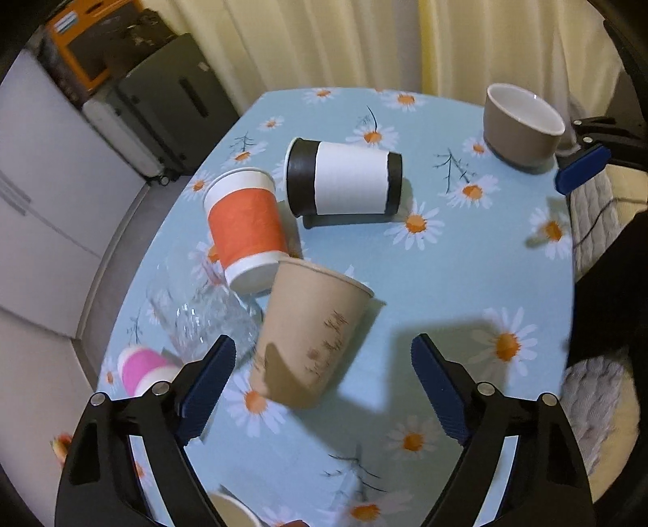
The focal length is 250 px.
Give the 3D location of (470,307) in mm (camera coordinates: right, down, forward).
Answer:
(116, 29, 175)

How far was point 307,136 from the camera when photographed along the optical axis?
29.8cm

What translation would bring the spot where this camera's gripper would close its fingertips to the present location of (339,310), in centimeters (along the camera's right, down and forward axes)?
(0.8, -1.2, 1.4)

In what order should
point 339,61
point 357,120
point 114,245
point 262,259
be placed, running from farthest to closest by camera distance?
point 114,245
point 339,61
point 357,120
point 262,259

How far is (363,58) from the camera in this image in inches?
23.82

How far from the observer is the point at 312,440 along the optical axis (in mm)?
164

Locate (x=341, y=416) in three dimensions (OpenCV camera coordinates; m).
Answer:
(0.012, 0.111, 0.167)

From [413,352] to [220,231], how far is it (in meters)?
0.164

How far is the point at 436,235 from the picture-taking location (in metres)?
0.205

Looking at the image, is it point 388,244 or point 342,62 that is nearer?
point 388,244

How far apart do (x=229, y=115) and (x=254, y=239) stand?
111.7 cm

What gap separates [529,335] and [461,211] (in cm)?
13.0

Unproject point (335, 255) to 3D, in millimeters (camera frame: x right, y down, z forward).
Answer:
(10, -14, 221)

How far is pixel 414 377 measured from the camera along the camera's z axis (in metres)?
0.166

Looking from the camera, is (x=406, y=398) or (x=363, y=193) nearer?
(x=406, y=398)

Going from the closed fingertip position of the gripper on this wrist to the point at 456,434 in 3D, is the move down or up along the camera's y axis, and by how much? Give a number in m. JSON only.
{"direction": "down", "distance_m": 0.019}

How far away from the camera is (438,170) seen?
230 mm

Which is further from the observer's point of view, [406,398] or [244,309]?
[244,309]

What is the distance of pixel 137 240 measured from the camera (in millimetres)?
1007

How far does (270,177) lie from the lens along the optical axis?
0.215 m

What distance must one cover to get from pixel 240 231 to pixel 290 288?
6.9 cm

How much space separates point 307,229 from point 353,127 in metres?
0.162

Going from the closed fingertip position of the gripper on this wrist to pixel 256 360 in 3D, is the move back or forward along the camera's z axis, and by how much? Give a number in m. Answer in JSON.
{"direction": "forward", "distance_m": 0.019}

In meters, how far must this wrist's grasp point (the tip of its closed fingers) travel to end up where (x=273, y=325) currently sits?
0.035

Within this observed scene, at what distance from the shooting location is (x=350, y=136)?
0.917 ft

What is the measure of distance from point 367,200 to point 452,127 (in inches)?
7.48

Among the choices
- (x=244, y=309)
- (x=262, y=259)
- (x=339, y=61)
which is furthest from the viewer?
(x=339, y=61)
